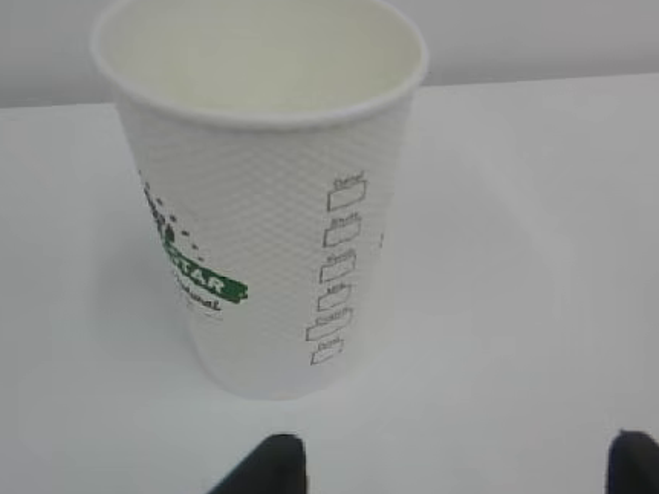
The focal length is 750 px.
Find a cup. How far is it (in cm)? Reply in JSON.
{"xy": [260, 179], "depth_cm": 18.0}
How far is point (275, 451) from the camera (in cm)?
10.7
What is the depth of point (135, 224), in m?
0.314
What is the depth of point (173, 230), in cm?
20.1
